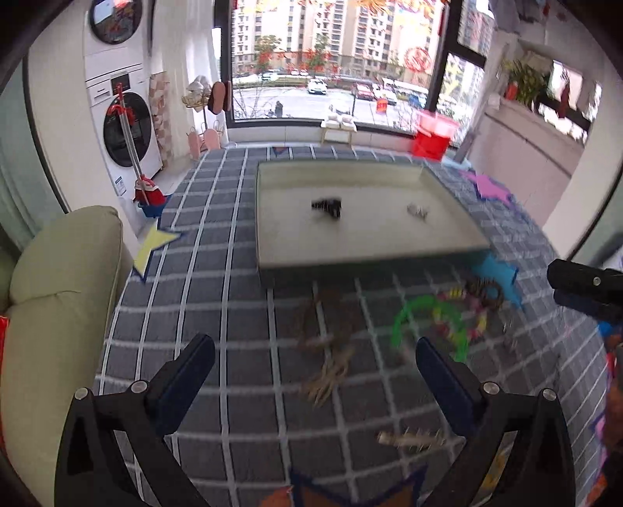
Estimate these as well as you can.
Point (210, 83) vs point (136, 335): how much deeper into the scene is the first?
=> 1051 millimetres
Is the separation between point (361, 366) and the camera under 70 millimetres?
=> nope
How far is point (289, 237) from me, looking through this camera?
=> 269 millimetres
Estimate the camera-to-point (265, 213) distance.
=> 296 millimetres
